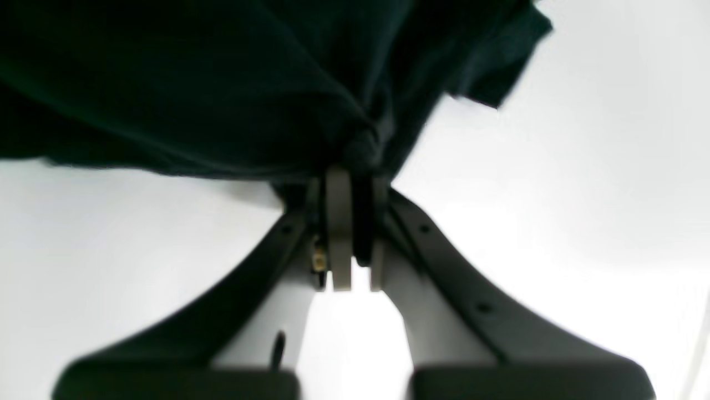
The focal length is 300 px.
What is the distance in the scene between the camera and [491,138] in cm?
23.4

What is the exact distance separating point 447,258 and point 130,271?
0.553 ft

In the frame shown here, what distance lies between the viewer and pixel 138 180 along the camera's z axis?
16.1cm

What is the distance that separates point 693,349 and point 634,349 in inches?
4.09

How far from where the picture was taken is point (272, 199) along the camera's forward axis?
181 mm

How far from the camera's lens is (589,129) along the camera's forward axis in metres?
0.267

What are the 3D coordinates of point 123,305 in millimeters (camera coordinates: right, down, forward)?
(-122, 56, 159)

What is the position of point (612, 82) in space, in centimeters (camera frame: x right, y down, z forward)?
(23.7, -10.9, 27.7)

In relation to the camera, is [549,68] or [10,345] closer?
[10,345]

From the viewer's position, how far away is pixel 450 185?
0.222 meters

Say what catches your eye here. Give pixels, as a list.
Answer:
- cloth (194,83)

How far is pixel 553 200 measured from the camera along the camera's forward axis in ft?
0.831

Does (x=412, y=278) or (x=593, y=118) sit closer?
(x=412, y=278)

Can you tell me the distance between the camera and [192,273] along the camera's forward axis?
170mm

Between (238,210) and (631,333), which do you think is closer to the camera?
(238,210)

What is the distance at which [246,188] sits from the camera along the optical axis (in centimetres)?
17.7

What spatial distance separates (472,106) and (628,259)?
0.217m

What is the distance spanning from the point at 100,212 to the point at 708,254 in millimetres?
546
